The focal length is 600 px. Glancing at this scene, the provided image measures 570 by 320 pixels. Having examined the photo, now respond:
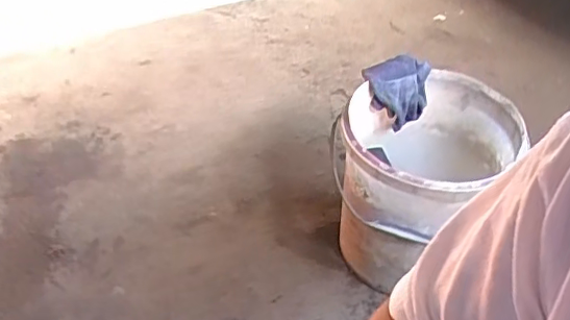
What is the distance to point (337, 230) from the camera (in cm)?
119.3

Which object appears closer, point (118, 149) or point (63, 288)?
point (63, 288)

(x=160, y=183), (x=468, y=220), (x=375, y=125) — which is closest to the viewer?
(x=468, y=220)

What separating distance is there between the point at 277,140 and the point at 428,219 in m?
0.541

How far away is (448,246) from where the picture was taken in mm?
423

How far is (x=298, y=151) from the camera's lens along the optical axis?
53.18 inches

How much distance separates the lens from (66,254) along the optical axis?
1108 mm

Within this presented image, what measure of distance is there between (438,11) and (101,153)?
1.115 m

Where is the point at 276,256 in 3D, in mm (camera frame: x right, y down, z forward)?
(-16, 184, 1143)

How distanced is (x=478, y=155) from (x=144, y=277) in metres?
0.657

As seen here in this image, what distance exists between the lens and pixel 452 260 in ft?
1.336

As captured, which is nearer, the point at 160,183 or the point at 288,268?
the point at 288,268

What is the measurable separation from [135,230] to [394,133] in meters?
0.528

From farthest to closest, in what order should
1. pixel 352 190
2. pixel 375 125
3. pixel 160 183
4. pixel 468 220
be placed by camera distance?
pixel 160 183 → pixel 375 125 → pixel 352 190 → pixel 468 220

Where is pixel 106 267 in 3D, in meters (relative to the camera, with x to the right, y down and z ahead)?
(-0.326, 0.196, 1.101)

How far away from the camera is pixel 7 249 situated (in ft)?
3.624

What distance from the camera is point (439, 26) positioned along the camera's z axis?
1796mm

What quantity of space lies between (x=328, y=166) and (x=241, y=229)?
24.9cm

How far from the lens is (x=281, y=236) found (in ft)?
3.848

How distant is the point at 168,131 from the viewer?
1406 millimetres

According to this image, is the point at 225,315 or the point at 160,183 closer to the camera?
the point at 225,315

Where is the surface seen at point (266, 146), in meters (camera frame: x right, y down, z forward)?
(-0.043, -0.031, 1.376)

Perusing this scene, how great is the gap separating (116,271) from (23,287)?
15.6 centimetres
